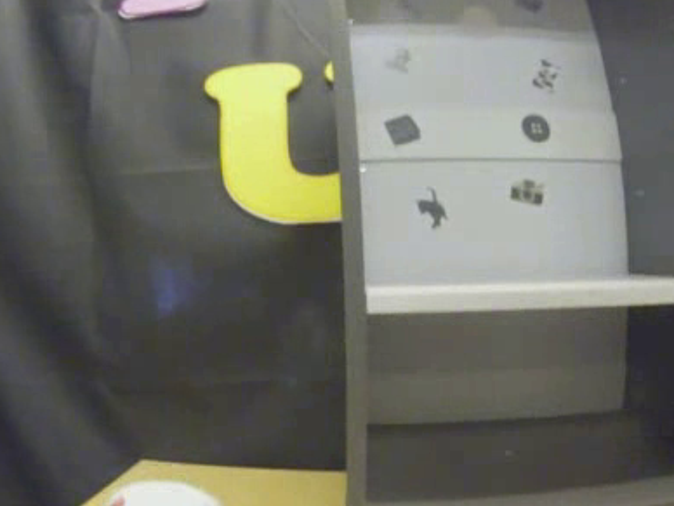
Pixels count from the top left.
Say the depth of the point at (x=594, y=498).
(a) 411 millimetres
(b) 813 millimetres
(a) 411 millimetres
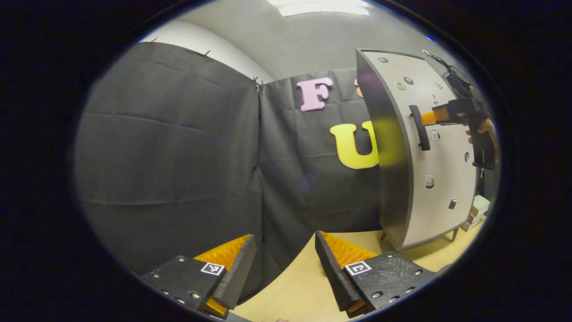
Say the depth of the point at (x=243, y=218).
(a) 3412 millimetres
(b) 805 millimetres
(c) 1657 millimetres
(b) 805 millimetres
